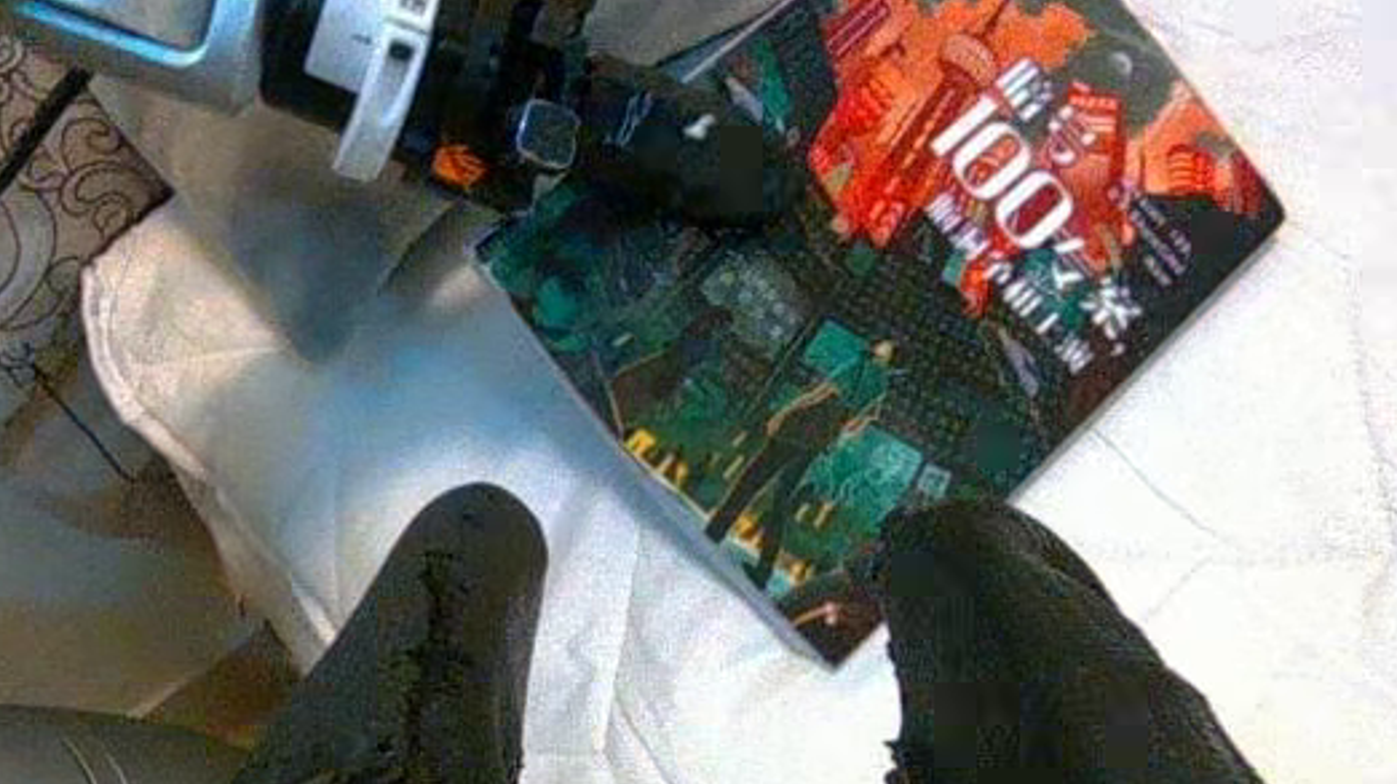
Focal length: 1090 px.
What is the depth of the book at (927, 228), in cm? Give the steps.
Actual span ≈ 19.0 cm
Endpoints: (640, 468), (1152, 41)
Span in pixels = √((1152 - 640)² + (468 - 41)²) = 667 px
Depth = focal length × actual span / span in pixels = 1090 × 19.0 / 667 = 31.0 cm
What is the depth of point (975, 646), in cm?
8.0
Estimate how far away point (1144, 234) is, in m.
0.297
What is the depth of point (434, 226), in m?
0.381
